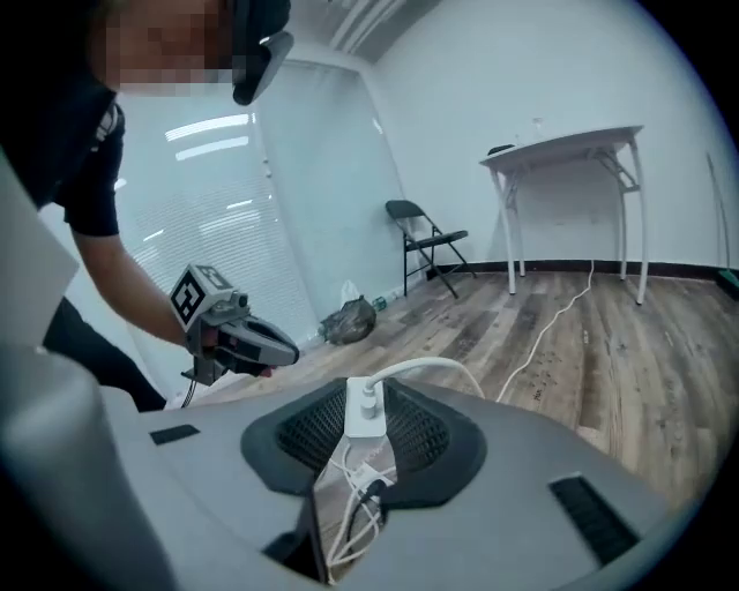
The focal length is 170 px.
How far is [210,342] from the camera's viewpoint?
17.3 cm

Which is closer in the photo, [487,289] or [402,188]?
[487,289]

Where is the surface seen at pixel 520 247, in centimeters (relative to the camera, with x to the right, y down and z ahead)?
(121.2, -34.0, 108.4)

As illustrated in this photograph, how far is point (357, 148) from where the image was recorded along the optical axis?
1.222 meters

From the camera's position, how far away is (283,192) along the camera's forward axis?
0.975 m

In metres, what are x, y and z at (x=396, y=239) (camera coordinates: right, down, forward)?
(0.271, -0.459, 1.504)

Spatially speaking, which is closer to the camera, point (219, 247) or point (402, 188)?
point (219, 247)

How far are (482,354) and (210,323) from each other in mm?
766

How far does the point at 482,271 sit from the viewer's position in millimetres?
1435

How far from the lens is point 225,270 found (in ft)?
2.725

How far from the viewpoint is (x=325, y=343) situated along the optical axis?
104.5cm

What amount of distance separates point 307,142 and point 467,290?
1.606 meters

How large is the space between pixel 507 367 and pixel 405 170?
1761 millimetres

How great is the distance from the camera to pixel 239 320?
0.699ft

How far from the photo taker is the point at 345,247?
125.0 cm

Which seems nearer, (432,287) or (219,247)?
(219,247)

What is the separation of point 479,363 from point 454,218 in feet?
4.380
